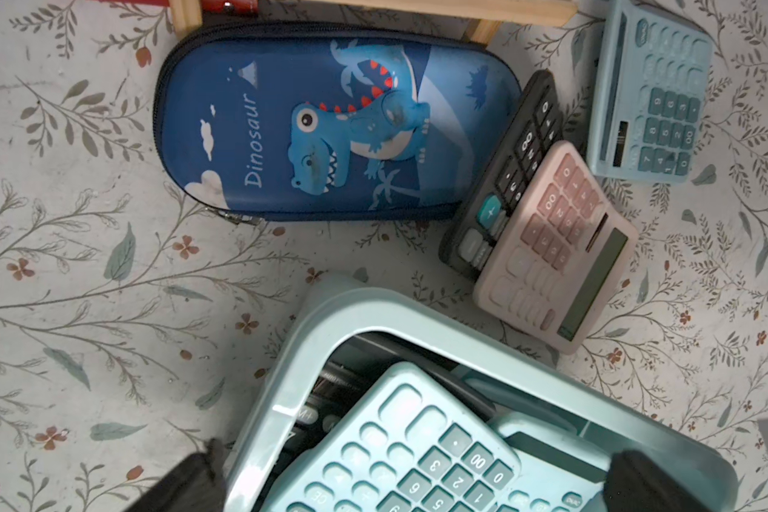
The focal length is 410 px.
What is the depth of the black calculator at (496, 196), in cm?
22.9
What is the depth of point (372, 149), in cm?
24.8
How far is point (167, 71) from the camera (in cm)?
21.9
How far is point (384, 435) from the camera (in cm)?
22.0
